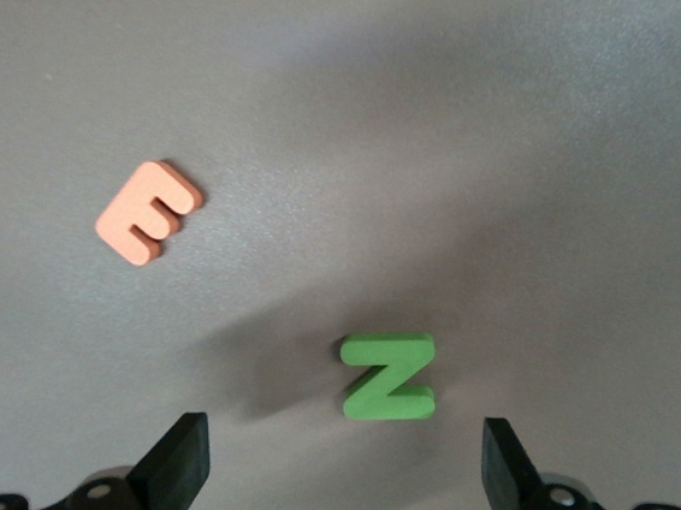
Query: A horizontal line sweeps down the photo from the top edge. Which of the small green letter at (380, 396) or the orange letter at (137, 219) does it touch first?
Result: the orange letter
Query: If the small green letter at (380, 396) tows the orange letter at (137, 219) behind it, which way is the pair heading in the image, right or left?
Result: right
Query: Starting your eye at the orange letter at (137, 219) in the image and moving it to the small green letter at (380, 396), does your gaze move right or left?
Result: right
